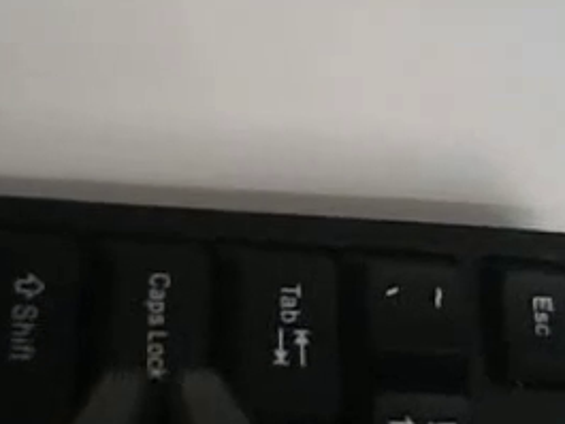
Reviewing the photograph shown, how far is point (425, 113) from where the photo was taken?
191 mm

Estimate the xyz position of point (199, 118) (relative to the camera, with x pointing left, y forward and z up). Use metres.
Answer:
(0.014, 0.179, 0.016)

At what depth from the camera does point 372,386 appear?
0.152 meters

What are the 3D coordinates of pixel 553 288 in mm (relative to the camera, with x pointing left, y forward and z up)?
(-40, 164, -11)

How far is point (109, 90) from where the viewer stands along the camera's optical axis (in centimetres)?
17.7

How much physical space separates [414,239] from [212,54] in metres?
0.049

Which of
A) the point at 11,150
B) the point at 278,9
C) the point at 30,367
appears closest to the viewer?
the point at 30,367

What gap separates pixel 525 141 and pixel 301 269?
0.059 metres

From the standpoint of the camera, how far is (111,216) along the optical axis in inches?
6.04

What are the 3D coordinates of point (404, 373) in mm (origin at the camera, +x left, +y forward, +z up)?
(-17, 154, -23)

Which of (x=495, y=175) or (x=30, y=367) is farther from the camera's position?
(x=495, y=175)

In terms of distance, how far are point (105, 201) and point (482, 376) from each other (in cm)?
6.1

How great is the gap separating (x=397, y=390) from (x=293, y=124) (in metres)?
0.053

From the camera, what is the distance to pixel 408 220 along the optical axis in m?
0.183

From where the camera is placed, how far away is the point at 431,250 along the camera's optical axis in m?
0.163

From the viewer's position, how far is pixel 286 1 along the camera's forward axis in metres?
0.191

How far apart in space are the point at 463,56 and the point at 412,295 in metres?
0.058

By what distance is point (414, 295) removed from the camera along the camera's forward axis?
0.516 ft

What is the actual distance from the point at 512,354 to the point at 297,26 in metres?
0.069

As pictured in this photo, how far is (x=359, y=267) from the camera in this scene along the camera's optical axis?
0.158 m

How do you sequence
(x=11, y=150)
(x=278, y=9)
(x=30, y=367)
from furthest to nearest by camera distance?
(x=278, y=9), (x=11, y=150), (x=30, y=367)

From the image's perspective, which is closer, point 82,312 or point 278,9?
point 82,312
